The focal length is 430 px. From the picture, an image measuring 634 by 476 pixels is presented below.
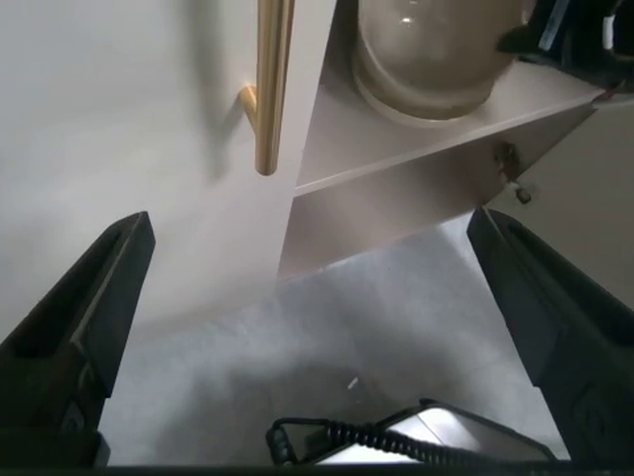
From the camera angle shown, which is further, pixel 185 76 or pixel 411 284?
pixel 411 284

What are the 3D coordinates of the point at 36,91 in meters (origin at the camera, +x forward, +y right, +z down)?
(0.157, -0.108, -0.056)

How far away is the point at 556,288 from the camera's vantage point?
105 millimetres

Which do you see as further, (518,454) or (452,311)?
(452,311)

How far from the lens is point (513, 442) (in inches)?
20.25

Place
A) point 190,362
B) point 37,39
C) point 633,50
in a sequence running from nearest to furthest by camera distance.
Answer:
point 37,39 → point 633,50 → point 190,362

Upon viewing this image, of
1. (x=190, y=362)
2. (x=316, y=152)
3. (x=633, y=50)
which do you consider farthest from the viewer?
(x=190, y=362)

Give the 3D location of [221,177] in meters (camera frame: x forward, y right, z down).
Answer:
(0.271, -0.061, -0.038)

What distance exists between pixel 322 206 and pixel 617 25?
1.415ft

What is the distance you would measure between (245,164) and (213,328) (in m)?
0.496

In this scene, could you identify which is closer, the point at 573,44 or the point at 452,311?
the point at 573,44

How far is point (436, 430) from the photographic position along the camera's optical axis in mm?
491

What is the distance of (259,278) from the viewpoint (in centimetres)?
53.6

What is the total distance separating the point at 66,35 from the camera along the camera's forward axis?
0.467 feet

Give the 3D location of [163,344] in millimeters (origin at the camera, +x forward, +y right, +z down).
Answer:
(683, -251, 173)

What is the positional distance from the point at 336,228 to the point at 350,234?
24 mm

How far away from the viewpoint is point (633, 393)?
0.080 metres

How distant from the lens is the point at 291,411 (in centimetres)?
68.7

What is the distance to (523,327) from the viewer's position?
0.112m

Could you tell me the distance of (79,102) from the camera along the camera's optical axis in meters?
0.170

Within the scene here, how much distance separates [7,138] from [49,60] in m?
0.046

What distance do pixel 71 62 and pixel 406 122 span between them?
0.318 meters

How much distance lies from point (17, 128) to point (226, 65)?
0.091m
